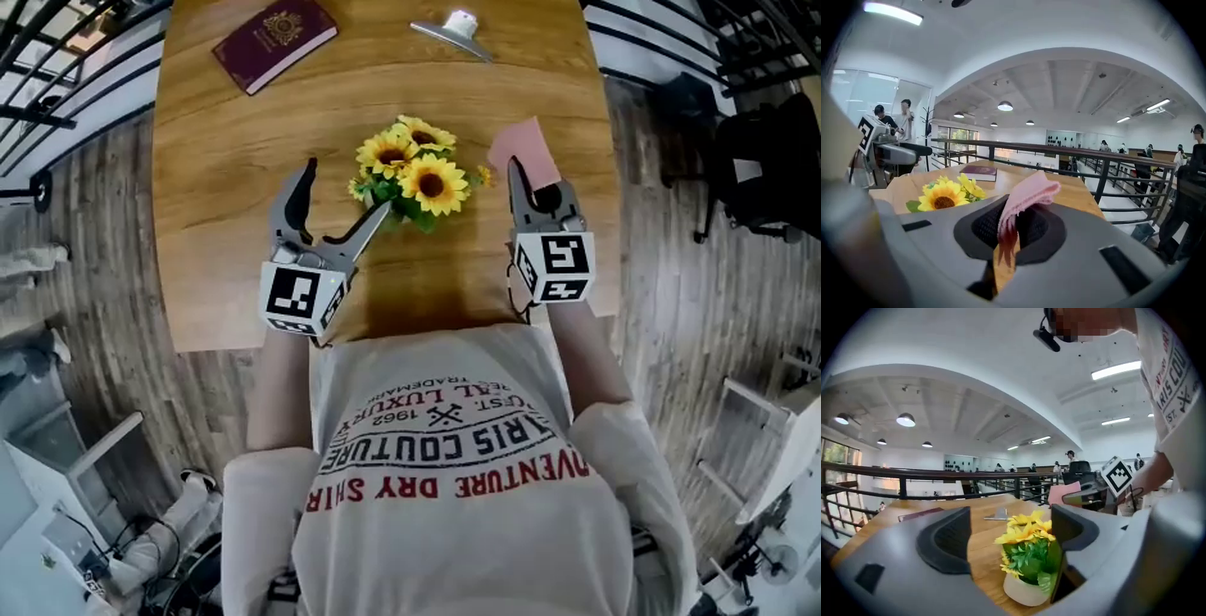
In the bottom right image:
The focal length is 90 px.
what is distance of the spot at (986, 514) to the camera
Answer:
46.0 cm
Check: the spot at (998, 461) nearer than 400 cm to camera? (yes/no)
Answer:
No
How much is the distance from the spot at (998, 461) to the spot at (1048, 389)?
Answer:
462.4 cm
